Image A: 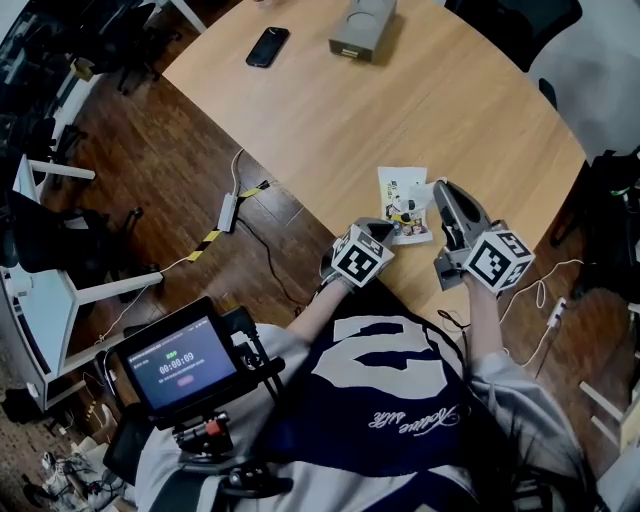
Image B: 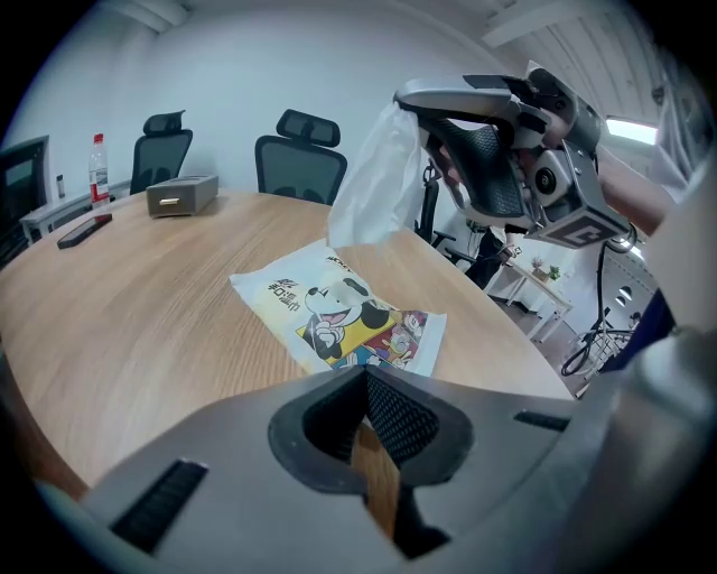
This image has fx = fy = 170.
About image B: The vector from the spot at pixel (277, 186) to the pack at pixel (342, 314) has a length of 97.1 centimetres.
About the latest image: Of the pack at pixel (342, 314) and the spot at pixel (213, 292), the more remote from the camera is the spot at pixel (213, 292).
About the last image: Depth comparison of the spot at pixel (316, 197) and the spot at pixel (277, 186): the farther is the spot at pixel (316, 197).
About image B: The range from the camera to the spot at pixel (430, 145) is 12.2 centimetres.
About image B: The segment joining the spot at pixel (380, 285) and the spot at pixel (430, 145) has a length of 18.0 centimetres.
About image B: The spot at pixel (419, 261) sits 38.9 centimetres from the camera.
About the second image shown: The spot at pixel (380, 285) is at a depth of 24.3 centimetres.
